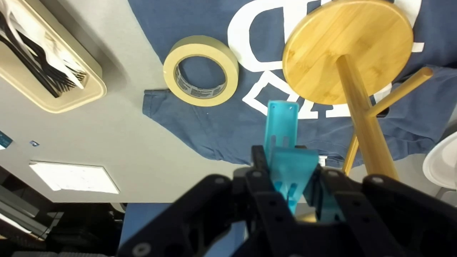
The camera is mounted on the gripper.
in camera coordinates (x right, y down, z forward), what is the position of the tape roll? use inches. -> -1.8, -4.5, 14.1
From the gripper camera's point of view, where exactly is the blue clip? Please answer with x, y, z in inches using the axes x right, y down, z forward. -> 1.3, 0.7, 5.5
